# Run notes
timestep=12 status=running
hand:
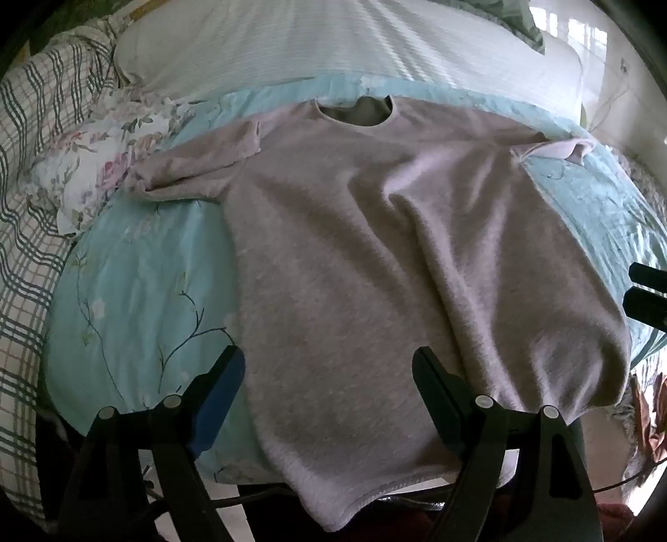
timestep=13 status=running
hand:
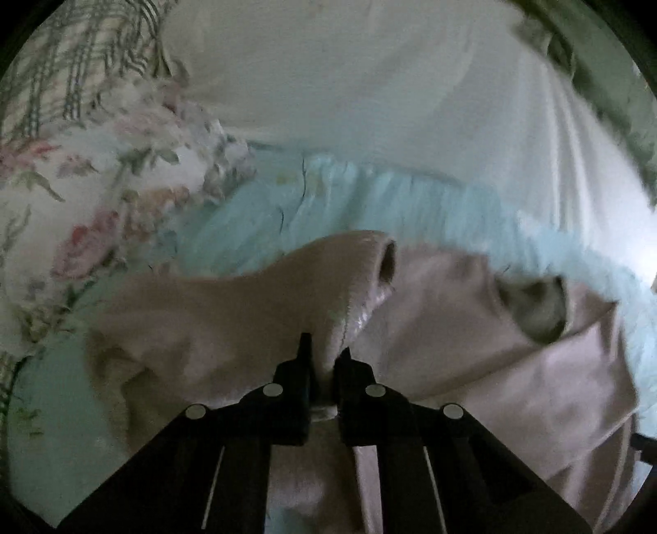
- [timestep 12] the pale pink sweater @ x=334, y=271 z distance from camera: 0.234 meters
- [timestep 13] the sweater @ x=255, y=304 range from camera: 0.147 meters
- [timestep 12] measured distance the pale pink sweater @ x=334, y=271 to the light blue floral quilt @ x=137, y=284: 0.237 meters
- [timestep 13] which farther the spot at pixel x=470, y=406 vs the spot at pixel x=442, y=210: the spot at pixel x=442, y=210
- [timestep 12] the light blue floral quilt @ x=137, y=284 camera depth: 0.252 meters
